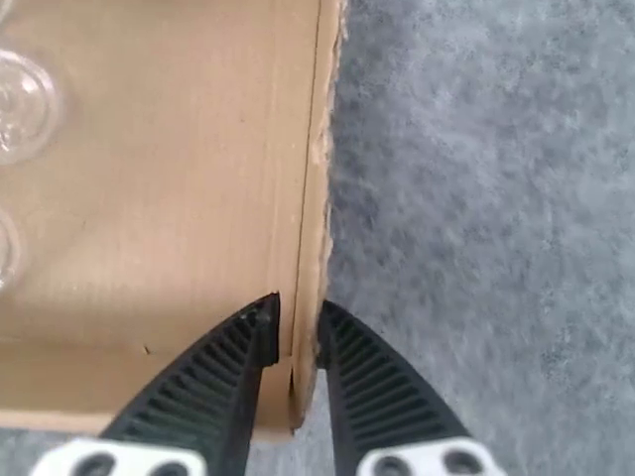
What's the camera depth reading for point (426, 18), in cm? Roughly 16.6 cm from the viewpoint.
how far away is point (609, 52) from the camera in this shot
Report lengths in cm. That's 17.0 cm.
Which is nearest the camera out of point (365, 387) and point (260, 136)? Going with point (365, 387).
Point (388, 226) — depth, in cm? I'd say 16.5 cm.
From the camera, how far is point (507, 84), in cm? The camera is 16.8 cm from point (507, 84).
In this picture, how far from the camera is point (35, 36), in cm? The depth is 16.1 cm.
Judging from the image, how far is point (507, 84) from point (365, 387), in cm? approx 12.9 cm
Distance from point (609, 52) to point (35, 36), in cm? Somewhere around 21.1 cm.
